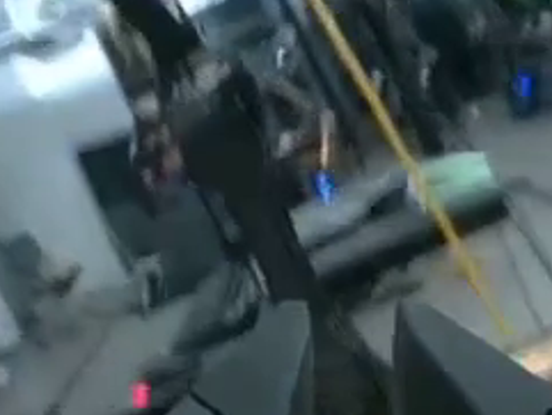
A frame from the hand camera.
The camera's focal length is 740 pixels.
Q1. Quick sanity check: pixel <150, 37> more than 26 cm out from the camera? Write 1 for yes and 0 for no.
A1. 1

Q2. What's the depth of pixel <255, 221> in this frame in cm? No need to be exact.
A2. 67 cm

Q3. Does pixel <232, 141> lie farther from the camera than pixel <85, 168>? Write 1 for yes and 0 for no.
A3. 0

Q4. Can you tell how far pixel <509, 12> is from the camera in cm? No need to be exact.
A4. 481 cm

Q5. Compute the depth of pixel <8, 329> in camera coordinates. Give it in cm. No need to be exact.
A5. 466 cm

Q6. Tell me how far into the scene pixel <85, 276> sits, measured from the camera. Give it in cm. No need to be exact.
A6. 471 cm

